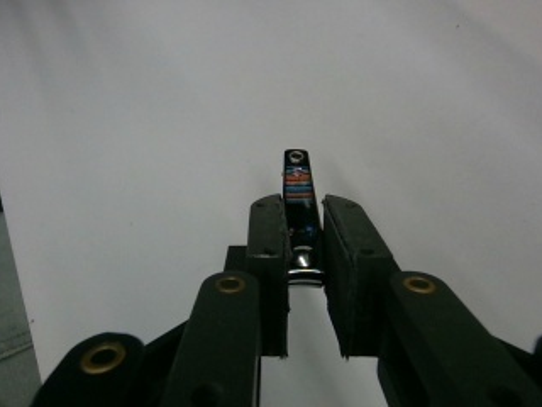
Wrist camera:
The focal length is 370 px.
Find the distance between pixel (138, 41) and the small dark clipper at pixel (297, 192). Roughly is fine. Write numbers in words.
Answer: sixteen centimetres
Report the depth value at pixel (315, 122). Roughly is fine. Write numbers in words.
Answer: eighteen centimetres
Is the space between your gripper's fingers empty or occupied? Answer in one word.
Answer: Occupied
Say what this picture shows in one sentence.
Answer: My black gripper fingers are on either side of a small, dark, shiny object that looks like a nail clipper, over a plain whitish surface.
How far does the camera sit from the small dark clipper at pixel (297, 192)? Roughly is fine. Write numbers in words.
Answer: twelve centimetres
Range to pixel (117, 226)? Roughly is fine. Write numbers in words.
Answer: sixteen centimetres
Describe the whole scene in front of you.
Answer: My black gripper, with brass-coloured rings at its joints, reaches in from the bottom of the view over a plain whitish surface. Between its fingers is a narrow, dark, glossy object with a colourful patch and a shiny metal end, which looks like a nail clipper. The rest of the surface is mostly bare, with a strip of darker grey background at the lower left.
